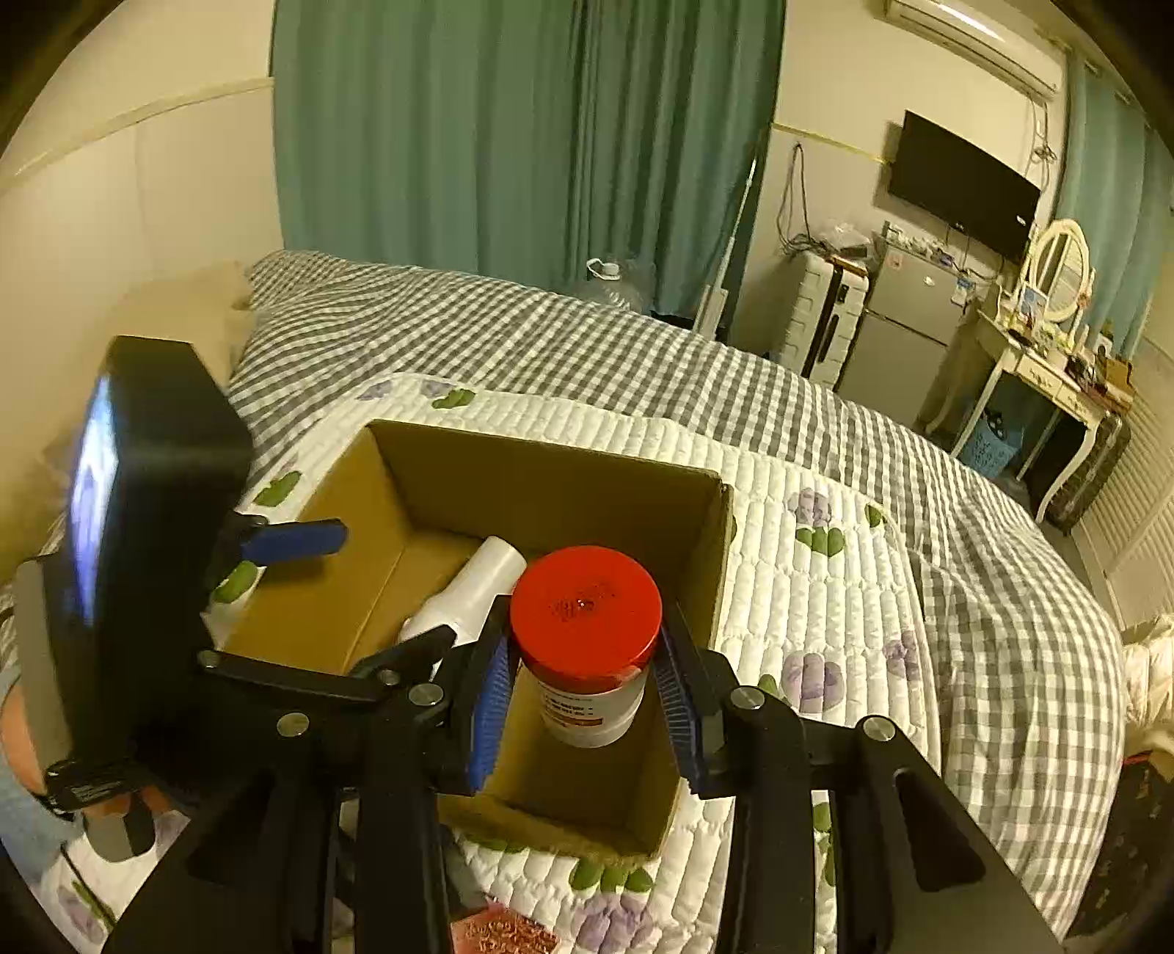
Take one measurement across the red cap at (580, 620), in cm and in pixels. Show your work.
True size ≈ 3.4 cm
Endpoints: (511, 620), (660, 620)
Apparent size = 660 − 511 = 149 px
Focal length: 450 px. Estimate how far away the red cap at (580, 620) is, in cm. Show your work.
Depth = focal length × true size ÷ apparent size = 450 × 3.4 ÷ 149 = 10.3 cm
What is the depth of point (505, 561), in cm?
27.7
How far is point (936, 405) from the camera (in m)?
1.649
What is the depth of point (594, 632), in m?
0.098
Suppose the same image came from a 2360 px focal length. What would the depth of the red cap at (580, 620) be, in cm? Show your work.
Depth = focal length × true size ÷ apparent size = 2360 × 3.4 ÷ 149 = 53.9 cm
